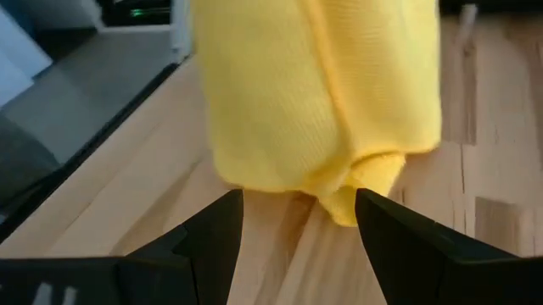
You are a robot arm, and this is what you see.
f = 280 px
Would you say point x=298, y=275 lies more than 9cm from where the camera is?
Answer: Yes.
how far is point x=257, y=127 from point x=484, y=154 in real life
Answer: ~14.4cm.
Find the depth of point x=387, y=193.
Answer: ~15.4cm.
